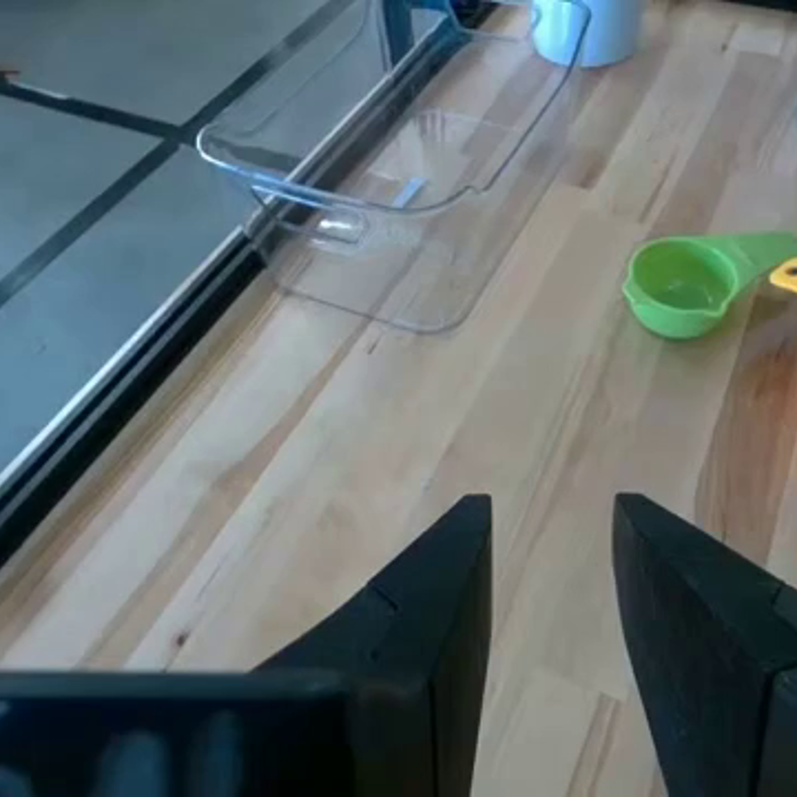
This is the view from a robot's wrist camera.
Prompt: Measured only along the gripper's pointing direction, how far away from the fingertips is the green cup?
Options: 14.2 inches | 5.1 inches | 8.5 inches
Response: 14.2 inches

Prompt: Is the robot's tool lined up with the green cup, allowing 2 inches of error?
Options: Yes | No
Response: No

